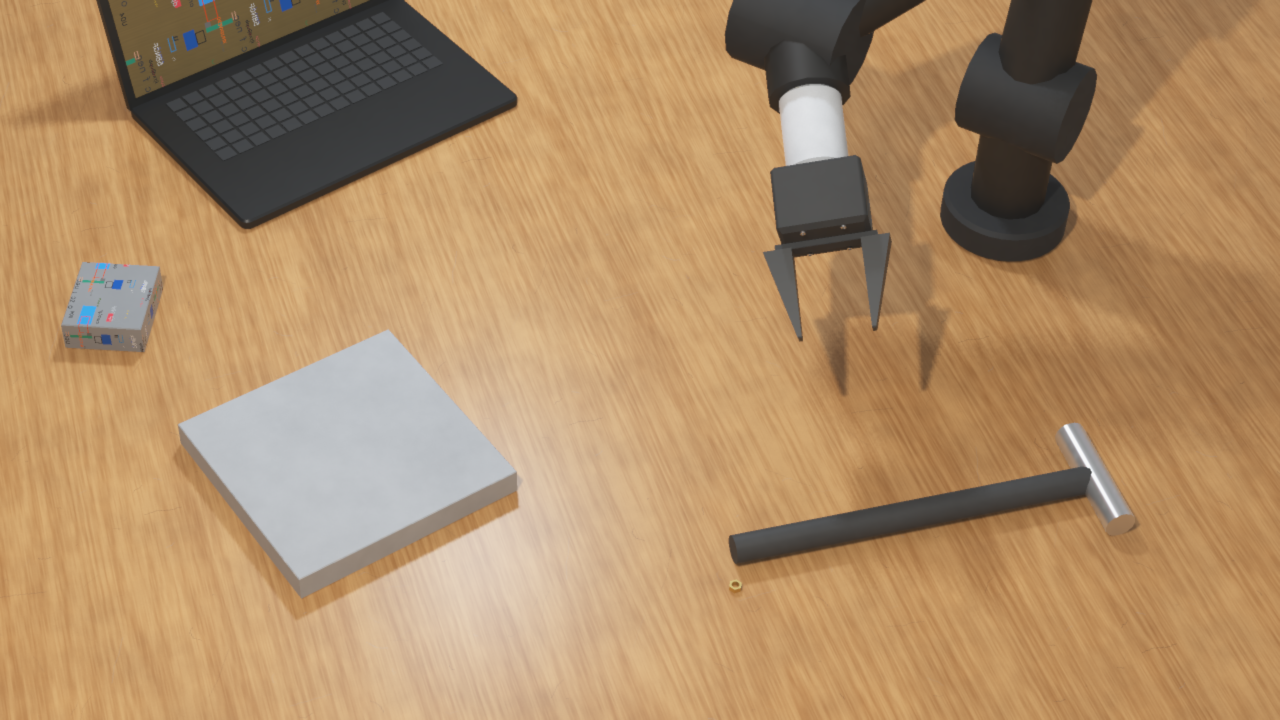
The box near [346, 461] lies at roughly 6 feet from the camera.
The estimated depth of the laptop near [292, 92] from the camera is 8 feet.
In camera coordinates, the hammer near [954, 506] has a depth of 6 feet.
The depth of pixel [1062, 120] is 7 feet.
